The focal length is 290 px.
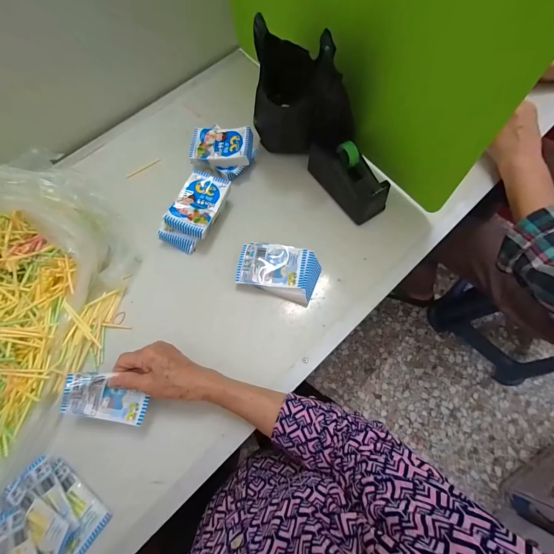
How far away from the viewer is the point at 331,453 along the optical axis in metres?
0.327

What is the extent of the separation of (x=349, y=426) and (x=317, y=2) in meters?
0.817

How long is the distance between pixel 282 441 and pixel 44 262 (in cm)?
42.4

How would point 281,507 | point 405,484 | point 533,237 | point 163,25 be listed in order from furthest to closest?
point 163,25, point 533,237, point 281,507, point 405,484

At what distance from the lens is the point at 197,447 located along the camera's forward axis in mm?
389

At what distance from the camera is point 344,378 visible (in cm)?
100.6

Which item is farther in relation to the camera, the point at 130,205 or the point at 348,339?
the point at 348,339

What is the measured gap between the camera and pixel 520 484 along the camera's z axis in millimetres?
817

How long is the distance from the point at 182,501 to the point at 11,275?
402 millimetres

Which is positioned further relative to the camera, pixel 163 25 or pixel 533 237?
pixel 163 25

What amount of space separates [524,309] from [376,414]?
55.0 centimetres

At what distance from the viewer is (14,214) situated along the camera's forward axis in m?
0.451

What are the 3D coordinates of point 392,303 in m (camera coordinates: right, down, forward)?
(0.442, 0.103, 1.102)

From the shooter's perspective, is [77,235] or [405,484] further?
[77,235]

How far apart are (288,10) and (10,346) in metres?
0.815

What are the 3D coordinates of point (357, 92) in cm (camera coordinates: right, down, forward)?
(19.9, -45.5, 70.7)

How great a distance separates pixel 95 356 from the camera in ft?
1.430

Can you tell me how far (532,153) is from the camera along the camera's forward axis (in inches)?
17.71

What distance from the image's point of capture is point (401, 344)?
103.3 centimetres

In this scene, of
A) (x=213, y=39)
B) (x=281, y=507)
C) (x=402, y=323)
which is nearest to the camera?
(x=281, y=507)

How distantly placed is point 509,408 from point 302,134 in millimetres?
1076

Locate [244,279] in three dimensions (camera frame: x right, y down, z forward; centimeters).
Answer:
(-5.0, 0.5, 44.8)

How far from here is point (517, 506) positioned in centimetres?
82.5
